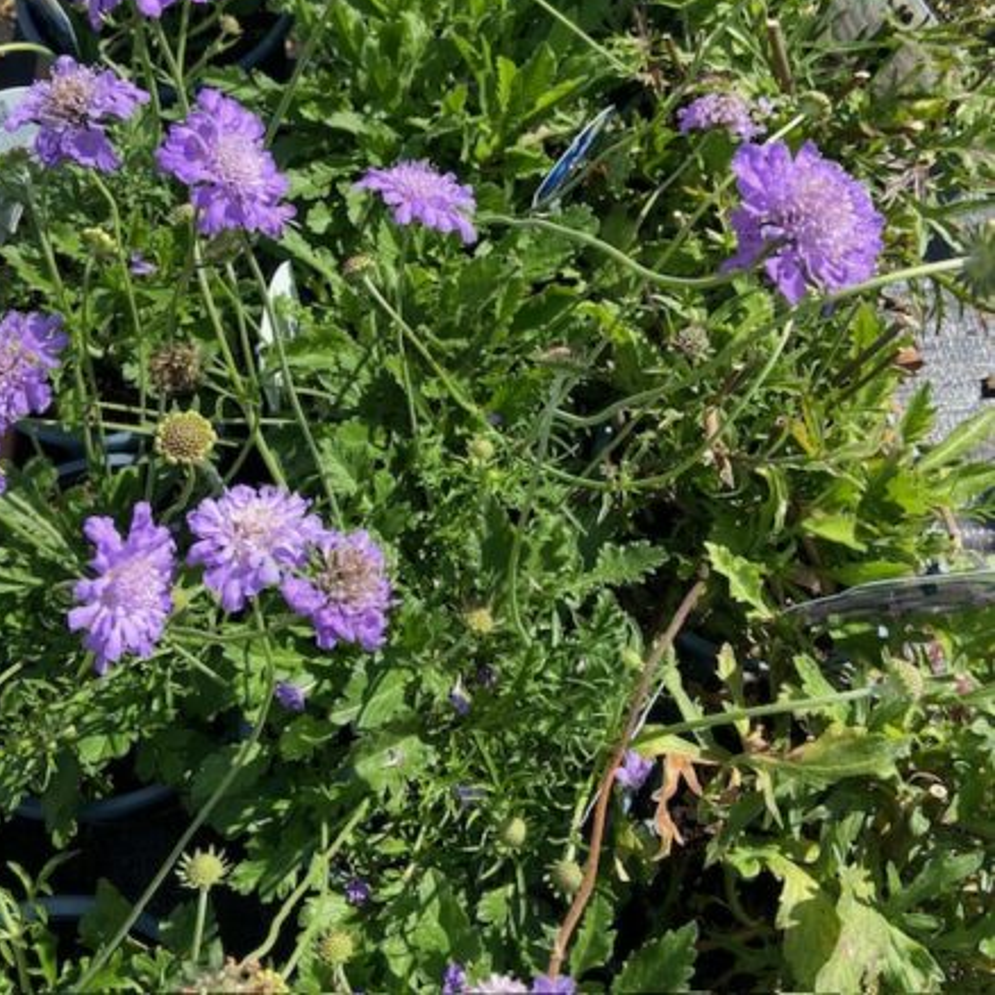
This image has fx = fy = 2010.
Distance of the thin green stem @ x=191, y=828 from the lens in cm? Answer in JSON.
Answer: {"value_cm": 57.0}
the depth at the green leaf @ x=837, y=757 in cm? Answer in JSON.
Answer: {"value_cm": 66.8}
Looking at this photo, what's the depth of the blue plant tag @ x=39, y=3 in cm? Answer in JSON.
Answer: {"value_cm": 87.0}
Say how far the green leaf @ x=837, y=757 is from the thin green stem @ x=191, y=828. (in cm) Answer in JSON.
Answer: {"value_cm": 22.6}
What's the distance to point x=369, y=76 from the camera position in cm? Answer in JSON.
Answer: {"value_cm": 80.9}
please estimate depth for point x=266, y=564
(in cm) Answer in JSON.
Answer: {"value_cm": 58.3}
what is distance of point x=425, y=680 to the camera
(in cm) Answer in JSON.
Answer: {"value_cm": 66.4}
